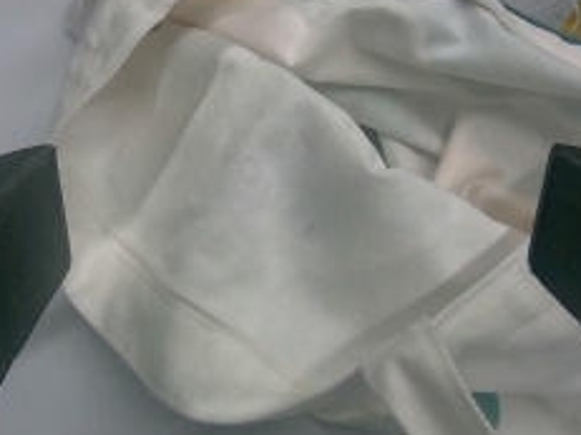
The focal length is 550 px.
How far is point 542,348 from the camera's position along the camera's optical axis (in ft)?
0.59

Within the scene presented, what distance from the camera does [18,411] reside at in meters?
0.20

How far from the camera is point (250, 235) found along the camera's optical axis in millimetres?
188

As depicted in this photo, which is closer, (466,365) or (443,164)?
(466,365)

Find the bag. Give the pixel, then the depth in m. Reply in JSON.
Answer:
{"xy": [285, 199], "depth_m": 0.195}

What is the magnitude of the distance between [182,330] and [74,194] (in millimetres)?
86

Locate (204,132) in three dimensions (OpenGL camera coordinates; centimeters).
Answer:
(-3.3, 3.3, -21.0)

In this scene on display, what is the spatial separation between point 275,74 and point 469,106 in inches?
5.40

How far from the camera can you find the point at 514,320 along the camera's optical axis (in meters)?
0.17

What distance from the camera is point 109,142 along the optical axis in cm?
24.7

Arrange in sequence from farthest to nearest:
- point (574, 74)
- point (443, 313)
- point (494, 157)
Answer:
point (494, 157), point (574, 74), point (443, 313)

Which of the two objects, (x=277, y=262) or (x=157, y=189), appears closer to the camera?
(x=277, y=262)

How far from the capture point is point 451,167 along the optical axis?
28.5cm

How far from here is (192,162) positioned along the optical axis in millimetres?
209

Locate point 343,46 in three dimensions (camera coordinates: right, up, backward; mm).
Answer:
(27, 88, -279)

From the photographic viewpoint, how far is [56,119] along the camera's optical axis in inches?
8.16

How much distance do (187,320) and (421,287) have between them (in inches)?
3.13

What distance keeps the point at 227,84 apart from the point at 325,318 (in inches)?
3.88
